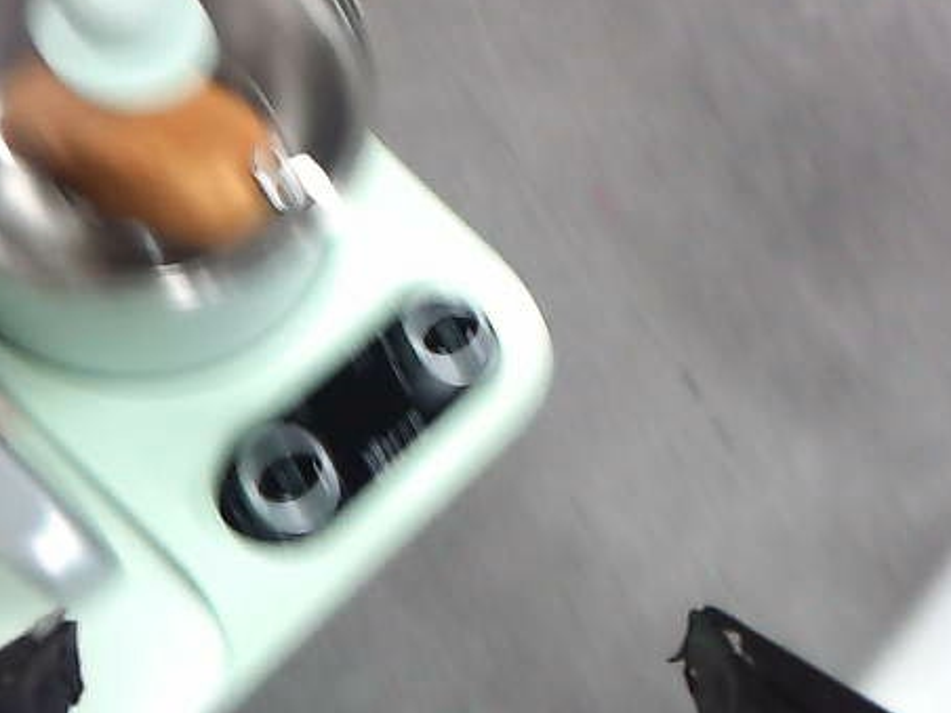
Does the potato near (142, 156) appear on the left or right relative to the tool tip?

Left.

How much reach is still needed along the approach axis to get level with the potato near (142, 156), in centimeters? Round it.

20 centimeters.

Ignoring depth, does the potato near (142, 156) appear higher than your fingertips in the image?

Yes.

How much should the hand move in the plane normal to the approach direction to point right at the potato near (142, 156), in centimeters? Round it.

Left: 8 centimeters; up: 4 centimeters.

